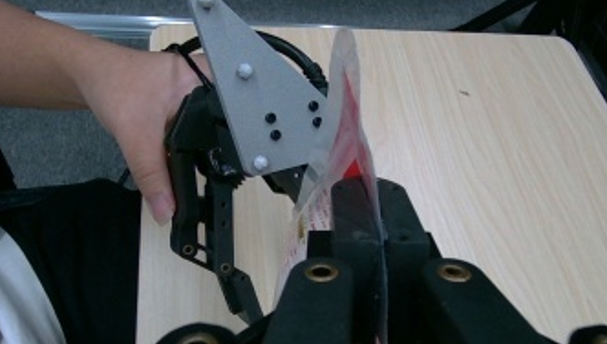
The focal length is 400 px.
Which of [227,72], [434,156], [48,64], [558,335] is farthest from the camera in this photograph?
[434,156]

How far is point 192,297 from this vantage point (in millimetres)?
343

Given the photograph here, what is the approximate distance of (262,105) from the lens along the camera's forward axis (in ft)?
0.581

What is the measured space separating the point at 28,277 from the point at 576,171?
0.603 m

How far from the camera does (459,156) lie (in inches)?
17.66

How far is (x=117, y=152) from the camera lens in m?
1.096

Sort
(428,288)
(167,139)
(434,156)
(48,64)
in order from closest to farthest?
(428,288) < (167,139) < (48,64) < (434,156)

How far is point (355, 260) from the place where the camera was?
79 mm

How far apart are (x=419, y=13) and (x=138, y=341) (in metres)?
1.458

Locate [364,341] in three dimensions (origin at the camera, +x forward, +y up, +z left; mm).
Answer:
(81, -35, -13)

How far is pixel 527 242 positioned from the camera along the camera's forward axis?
40.6cm

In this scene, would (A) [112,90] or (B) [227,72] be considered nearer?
(B) [227,72]

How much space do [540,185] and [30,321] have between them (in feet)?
1.748

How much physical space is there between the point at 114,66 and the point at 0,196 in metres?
0.378

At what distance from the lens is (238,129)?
0.176 metres

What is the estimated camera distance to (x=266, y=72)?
17.4 cm

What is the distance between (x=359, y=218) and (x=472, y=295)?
3.0 cm

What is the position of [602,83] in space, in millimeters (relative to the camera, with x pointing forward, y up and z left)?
(1429, 336, -1131)

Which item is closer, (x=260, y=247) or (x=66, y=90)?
(x=66, y=90)

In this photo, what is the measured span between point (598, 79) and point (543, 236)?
4.572 feet

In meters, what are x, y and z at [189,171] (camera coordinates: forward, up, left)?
(0.209, 0.000, 0.058)

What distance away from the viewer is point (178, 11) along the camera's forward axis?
52.55 inches

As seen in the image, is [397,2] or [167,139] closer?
[167,139]
